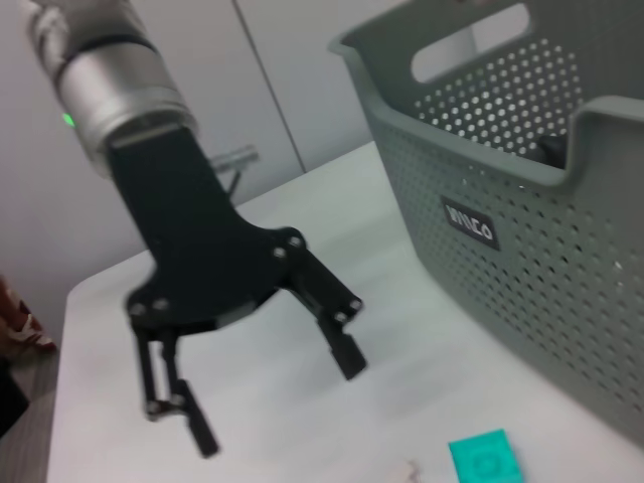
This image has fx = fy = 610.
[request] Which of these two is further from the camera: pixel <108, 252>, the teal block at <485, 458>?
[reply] pixel <108, 252>
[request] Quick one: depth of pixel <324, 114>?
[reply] around 77.9 cm
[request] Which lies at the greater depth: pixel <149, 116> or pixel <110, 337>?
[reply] pixel <110, 337>
